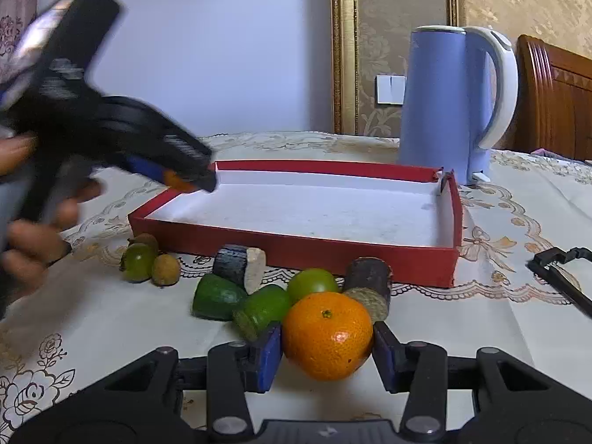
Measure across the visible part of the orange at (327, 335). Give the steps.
Real size ~ 3.7 cm
Edges: (327, 291), (327, 380)
Size in the image = 380 - 291 = 89 px
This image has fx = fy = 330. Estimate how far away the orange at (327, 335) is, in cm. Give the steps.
Depth = focal length * real size / size in the image = 330 * 3.7 / 89 = 13.7 cm
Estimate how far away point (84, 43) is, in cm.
10.3
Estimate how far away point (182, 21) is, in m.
0.849
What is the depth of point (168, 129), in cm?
15.9
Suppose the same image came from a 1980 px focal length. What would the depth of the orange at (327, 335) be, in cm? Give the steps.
Depth = focal length * real size / size in the image = 1980 * 3.7 / 89 = 82.3 cm
